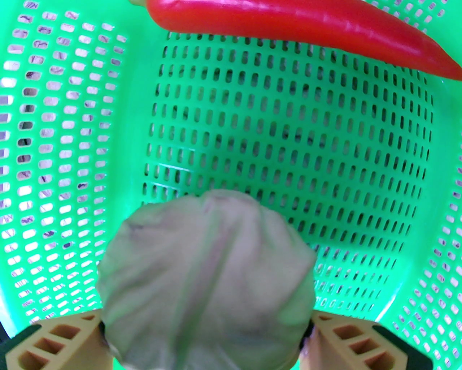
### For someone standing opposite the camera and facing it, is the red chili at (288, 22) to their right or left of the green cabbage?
left

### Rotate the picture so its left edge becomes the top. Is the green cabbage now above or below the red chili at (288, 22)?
above

